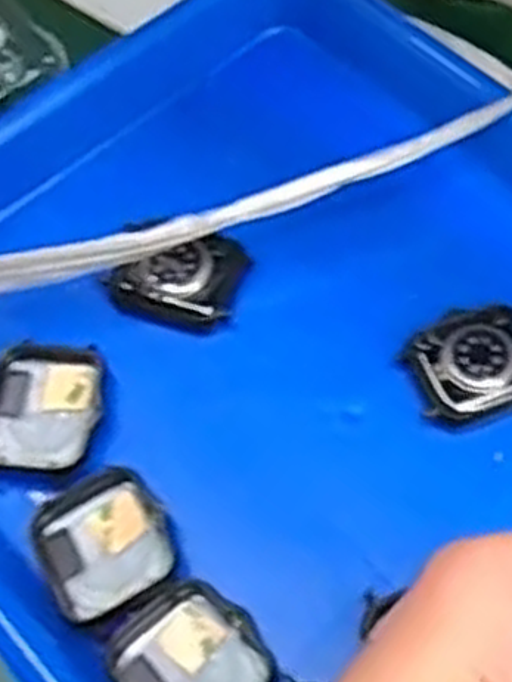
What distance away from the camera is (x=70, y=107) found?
0.404 metres

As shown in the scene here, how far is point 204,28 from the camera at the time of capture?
1.365ft

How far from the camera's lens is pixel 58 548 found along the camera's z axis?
34.0 centimetres

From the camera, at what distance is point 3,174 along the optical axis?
1.318 feet

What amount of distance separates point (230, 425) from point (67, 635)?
80mm

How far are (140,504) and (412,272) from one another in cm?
12.3

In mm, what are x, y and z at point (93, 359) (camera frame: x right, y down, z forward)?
(-54, 6, 369)

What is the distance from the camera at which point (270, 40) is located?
428 mm

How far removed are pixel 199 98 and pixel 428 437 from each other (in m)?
0.169

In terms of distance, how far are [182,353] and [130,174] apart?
0.092m

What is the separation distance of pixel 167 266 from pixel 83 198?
0.063 meters

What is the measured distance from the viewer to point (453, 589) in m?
0.235

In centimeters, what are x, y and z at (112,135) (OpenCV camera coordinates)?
(-5.5, -7.9, 41.7)

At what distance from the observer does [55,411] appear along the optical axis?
363 mm

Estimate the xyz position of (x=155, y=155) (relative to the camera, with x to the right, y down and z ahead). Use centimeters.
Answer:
(-3.9, -7.3, 42.7)

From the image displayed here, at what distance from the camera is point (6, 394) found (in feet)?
1.189

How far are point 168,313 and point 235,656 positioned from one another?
0.116 metres

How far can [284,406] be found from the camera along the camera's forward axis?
0.357 m
